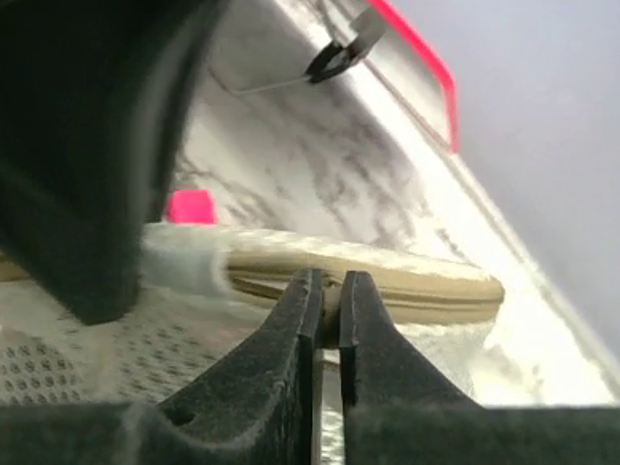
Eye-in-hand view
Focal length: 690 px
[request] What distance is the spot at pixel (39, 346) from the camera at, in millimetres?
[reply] Somewhere near 189 mm.
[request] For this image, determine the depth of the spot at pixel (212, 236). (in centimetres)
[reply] I'd estimate 16.0 cm.
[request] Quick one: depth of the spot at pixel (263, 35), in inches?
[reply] I'd estimate 23.1 in.
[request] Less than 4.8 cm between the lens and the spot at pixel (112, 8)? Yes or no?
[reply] no
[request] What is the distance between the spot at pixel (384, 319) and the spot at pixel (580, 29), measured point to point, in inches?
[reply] approx 21.6 in
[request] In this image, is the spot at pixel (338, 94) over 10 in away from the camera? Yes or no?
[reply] yes
